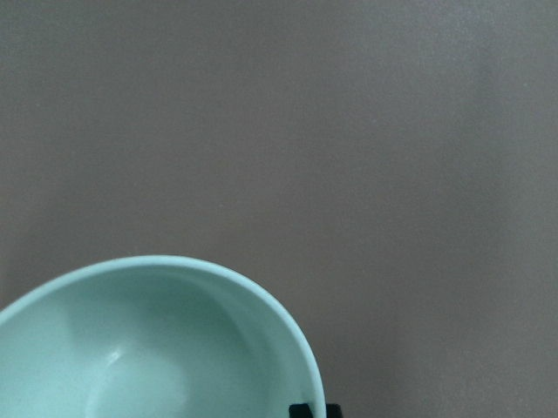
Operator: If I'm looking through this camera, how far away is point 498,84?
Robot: About 17.0 centimetres
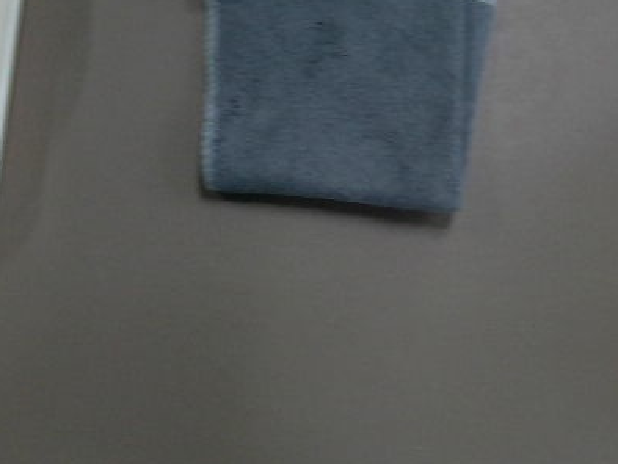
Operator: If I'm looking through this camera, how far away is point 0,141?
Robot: About 36.0 centimetres
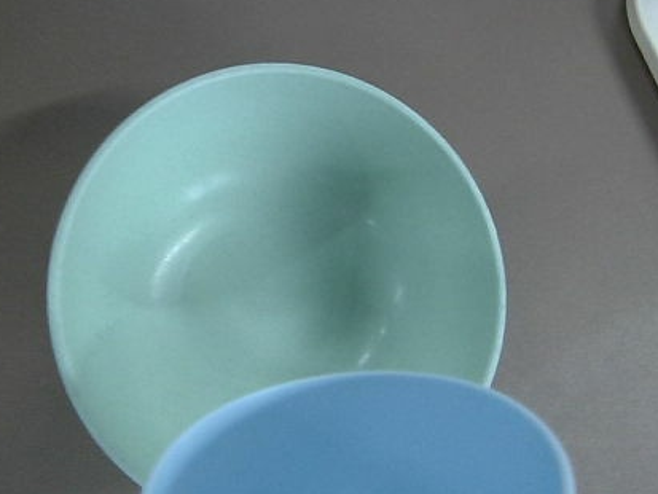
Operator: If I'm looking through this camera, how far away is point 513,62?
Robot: About 31.8 centimetres
